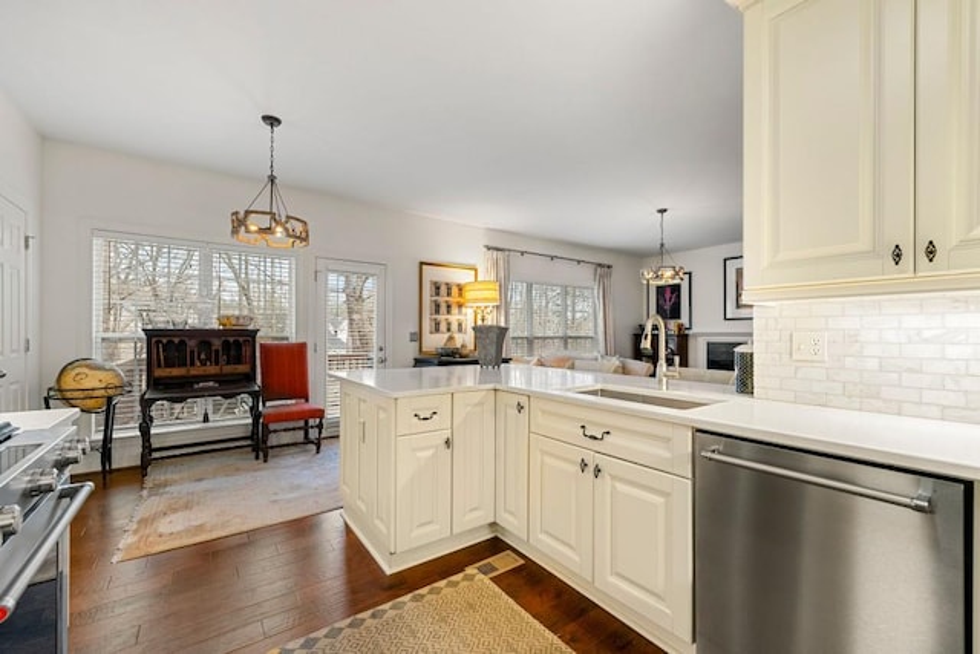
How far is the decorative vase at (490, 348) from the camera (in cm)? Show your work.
Edges: (491, 324), (491, 368)
Real size ≈ 29.3 cm
Size in the image = 368 - 324 = 44 px
Focal length ≈ 440 px
Distance from the camera = focal length · real size / size in the image = 440 · 29.3 / 44 = 293.0 cm
